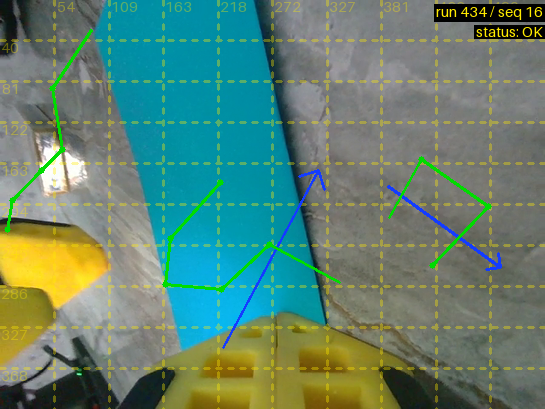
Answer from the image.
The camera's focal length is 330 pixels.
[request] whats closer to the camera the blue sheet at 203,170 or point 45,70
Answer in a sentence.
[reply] That would be the blue sheet at 203,170.
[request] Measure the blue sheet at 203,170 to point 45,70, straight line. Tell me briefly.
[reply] Estimated: 0.231 m.
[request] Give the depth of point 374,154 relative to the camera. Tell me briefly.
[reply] 0.062 m, roughly.
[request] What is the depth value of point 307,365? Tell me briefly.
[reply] Somewhere near 0.072 m.
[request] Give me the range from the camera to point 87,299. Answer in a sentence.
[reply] It's 0.354 m away.
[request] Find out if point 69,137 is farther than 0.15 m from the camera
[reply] Yes.
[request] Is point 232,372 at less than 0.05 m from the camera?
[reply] No.
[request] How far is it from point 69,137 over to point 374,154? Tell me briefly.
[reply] Close to 0.252 m.
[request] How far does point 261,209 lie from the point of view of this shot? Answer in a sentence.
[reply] The depth is 0.089 m.
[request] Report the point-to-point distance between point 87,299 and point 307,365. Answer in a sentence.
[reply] It's about 0.356 m.
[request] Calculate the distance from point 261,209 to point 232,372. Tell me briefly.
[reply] About 0.040 m, straight-line.
